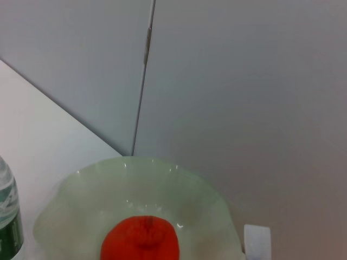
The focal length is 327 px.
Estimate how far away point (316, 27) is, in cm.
28.0
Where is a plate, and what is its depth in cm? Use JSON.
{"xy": [71, 195], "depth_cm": 38.3}
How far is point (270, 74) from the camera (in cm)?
32.1
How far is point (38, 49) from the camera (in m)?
0.580
